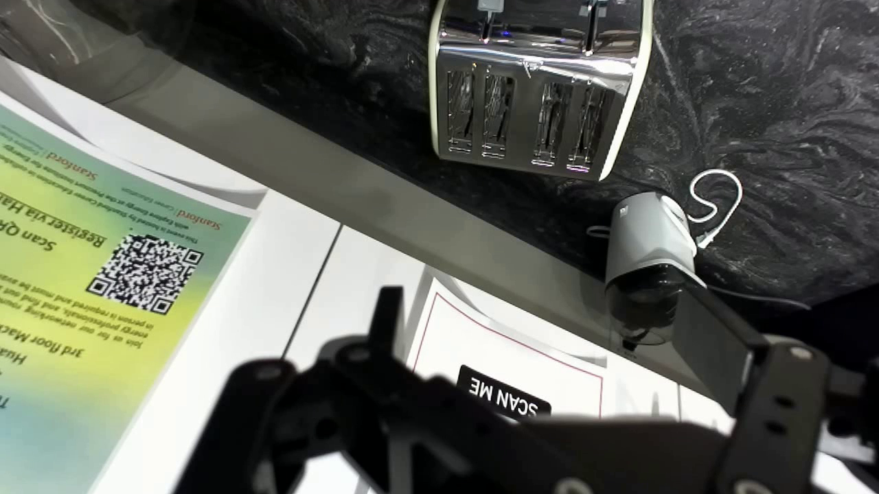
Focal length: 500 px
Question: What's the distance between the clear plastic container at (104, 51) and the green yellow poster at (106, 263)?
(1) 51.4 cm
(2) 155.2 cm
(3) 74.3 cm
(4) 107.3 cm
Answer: 1

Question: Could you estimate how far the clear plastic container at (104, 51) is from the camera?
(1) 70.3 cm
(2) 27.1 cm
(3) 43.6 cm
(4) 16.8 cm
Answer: 1

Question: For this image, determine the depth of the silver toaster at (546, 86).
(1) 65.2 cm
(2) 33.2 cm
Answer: 1

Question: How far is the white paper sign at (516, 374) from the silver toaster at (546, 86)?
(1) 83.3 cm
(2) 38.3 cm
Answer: 2

